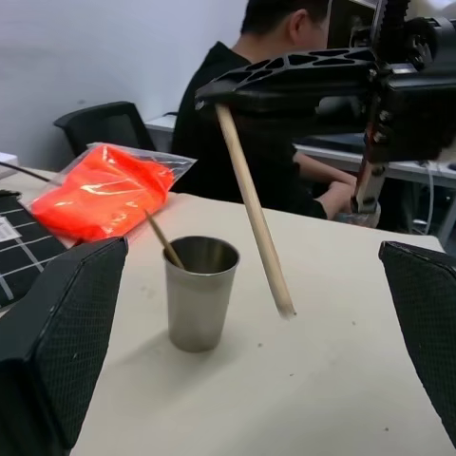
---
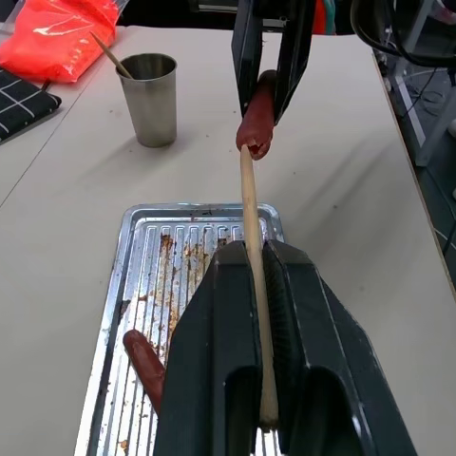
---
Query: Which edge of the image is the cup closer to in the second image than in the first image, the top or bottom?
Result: Top.
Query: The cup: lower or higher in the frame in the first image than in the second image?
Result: Lower.
